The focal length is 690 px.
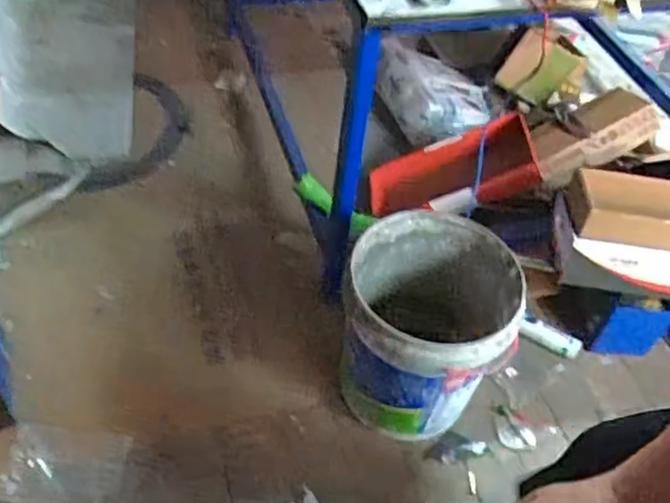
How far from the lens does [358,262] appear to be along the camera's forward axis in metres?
1.266

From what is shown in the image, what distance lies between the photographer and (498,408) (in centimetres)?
137.5

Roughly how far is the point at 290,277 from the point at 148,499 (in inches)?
22.12

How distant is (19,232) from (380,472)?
103.1 cm

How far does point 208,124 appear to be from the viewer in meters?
1.931

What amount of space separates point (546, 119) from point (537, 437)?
2.502ft

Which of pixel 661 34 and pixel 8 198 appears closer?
pixel 8 198

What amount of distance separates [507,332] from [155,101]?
136.1cm

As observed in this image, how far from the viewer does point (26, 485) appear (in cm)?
121.7

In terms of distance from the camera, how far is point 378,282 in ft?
4.369

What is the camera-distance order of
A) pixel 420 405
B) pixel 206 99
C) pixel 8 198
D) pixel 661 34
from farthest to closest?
1. pixel 661 34
2. pixel 206 99
3. pixel 8 198
4. pixel 420 405

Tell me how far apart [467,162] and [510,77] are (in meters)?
0.372

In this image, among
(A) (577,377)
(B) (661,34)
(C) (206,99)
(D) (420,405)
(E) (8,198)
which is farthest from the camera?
(B) (661,34)

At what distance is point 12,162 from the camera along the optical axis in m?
1.813

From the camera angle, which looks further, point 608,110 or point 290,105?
point 290,105

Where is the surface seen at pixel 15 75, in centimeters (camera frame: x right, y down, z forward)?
(-93.8, -51.6, 203.1)

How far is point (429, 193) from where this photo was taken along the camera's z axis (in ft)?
5.962

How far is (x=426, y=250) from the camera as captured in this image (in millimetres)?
1320

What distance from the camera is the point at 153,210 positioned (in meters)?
1.764

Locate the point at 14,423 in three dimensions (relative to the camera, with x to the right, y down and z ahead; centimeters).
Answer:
(-60.0, 32.2, 127.6)

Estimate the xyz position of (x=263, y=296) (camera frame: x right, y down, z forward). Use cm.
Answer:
(-16.1, 10.2, 154.0)

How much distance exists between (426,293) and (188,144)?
0.876 m

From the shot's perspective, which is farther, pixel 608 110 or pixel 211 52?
pixel 211 52
